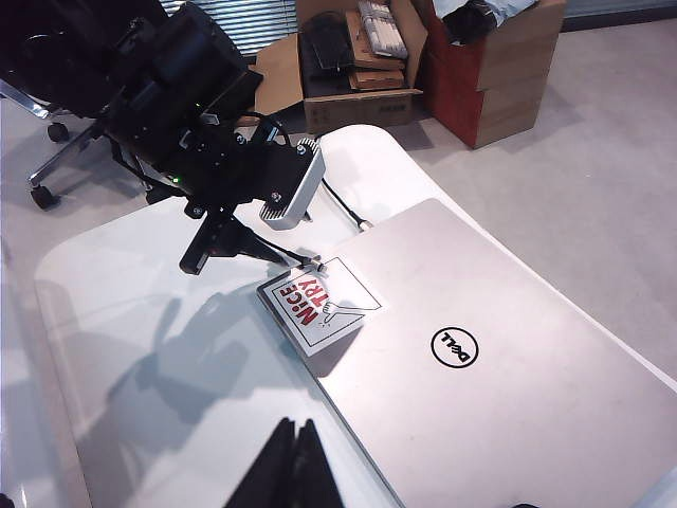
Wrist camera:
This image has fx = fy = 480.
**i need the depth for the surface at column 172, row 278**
The surface at column 172, row 278 sits about 19.9 inches away.

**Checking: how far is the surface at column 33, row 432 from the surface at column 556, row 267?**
51.2 inches

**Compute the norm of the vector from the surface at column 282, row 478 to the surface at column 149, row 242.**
It's about 20.0 inches.

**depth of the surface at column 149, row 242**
Around 21.4 inches.

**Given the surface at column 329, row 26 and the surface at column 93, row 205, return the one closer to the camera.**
That would be the surface at column 93, row 205.

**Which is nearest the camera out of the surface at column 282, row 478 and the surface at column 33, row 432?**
The surface at column 282, row 478 is in front.

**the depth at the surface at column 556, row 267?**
53.8 inches from the camera.

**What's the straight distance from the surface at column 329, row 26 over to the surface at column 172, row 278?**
That's roughly 69.5 inches.

